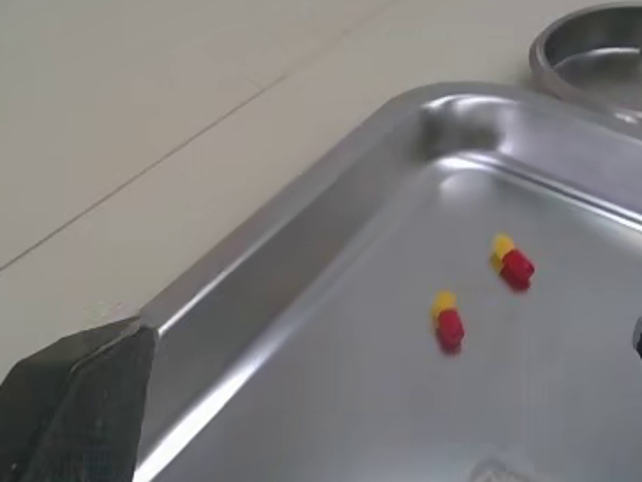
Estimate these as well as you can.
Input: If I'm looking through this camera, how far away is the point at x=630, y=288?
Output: 23.4 centimetres.
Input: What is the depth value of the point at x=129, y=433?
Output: 8.9 centimetres.
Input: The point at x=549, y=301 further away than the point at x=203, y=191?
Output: No.
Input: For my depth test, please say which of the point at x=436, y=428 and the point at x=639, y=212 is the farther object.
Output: The point at x=639, y=212.
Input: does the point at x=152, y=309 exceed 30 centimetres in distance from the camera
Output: No.
